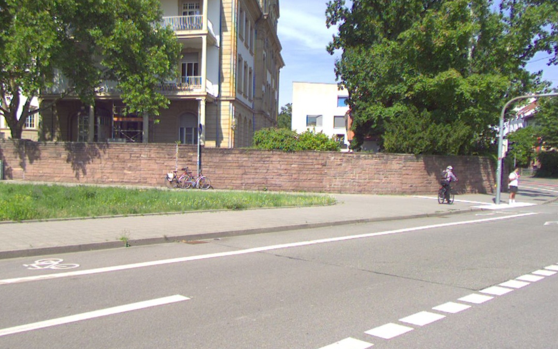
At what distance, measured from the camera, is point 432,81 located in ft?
99.8

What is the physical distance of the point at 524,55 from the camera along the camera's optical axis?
33.0 meters

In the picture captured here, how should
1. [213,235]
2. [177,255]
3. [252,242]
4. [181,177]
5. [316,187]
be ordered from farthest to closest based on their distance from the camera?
[316,187] > [181,177] > [213,235] > [252,242] > [177,255]

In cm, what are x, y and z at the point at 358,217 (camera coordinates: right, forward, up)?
(234, 1624, -125)

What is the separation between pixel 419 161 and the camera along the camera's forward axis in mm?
31732

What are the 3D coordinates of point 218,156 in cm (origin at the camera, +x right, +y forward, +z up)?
(-323, 2741, 90)

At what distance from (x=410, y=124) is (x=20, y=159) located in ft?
74.7

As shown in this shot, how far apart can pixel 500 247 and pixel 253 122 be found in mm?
40142

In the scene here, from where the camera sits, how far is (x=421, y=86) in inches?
1233

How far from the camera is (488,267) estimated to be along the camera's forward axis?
8957 mm

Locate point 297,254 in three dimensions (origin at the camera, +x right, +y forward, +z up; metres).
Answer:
(0.30, 9.49, -1.39)

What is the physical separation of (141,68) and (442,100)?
17526 millimetres

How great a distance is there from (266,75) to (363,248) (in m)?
45.9

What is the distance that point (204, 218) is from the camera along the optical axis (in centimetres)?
1360

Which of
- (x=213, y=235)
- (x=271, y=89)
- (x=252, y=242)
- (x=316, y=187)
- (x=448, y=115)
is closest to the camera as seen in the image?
(x=252, y=242)

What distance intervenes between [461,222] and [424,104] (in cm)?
1773

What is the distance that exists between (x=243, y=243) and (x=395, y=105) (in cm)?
2413

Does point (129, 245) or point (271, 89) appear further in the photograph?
point (271, 89)

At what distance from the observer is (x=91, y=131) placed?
37732 mm

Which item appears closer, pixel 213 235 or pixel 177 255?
pixel 177 255

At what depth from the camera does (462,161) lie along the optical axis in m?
34.1

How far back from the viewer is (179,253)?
29.7ft

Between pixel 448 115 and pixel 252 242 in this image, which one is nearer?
pixel 252 242
